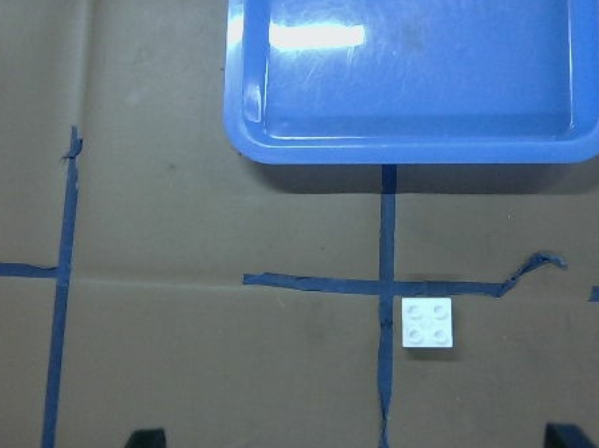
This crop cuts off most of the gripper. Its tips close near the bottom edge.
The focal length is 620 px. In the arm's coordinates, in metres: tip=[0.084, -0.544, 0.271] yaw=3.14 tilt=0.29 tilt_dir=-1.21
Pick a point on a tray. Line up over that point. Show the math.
Tray: at (423, 146)
Spot straight below the gripper: (369, 366)
Error right in the picture ≈ 0.042 m
Error up in the picture ≈ 0.142 m
Picture right, in the arm's axes = (cos(yaw), sin(yaw)) = (cos(3.14), sin(3.14)) = (-1.000, 0.002)
Picture up, in the arm's axes = (-sin(yaw), cos(yaw)) = (-0.002, -1.000)
Move = error right × picture right + error up × picture up = 0.042 × (-1.000, 0.002) + 0.142 × (-0.002, -1.000) = (-0.042, -0.142) m
Goal = tip + move = (0.084, -0.544) + (-0.042, -0.142) = (0.042, -0.686) m
Distance to move = √((-0.042)² + (-0.142)²) = 0.148 m
Already lined up (within 0.02 m)? 0.148 ≥ 0.02, so no
